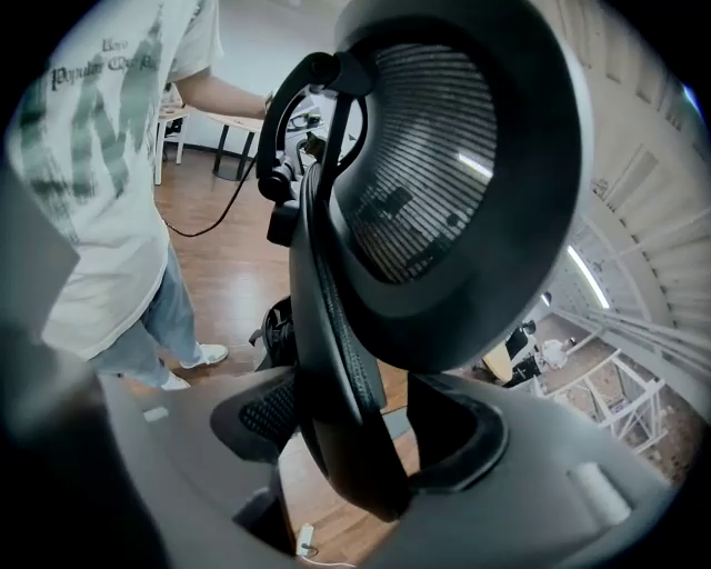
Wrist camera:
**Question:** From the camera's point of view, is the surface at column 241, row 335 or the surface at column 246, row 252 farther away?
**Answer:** the surface at column 246, row 252

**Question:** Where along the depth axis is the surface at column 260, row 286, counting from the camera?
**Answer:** 1199 millimeters

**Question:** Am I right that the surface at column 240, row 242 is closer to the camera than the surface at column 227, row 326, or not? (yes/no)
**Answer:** no

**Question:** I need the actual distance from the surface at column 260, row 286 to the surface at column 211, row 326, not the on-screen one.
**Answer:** 473 millimeters

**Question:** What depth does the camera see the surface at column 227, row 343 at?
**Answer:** 817 millimeters

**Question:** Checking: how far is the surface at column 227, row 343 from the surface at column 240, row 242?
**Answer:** 917 millimeters

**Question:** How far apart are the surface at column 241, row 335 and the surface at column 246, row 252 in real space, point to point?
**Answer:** 742 millimeters

